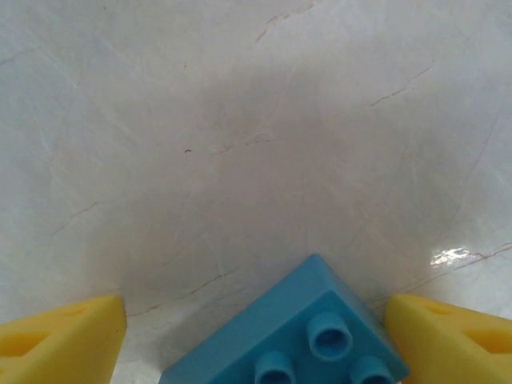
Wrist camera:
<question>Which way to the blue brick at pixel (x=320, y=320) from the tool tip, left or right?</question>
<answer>right</answer>
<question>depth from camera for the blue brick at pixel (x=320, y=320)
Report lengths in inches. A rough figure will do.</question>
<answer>3 inches</answer>
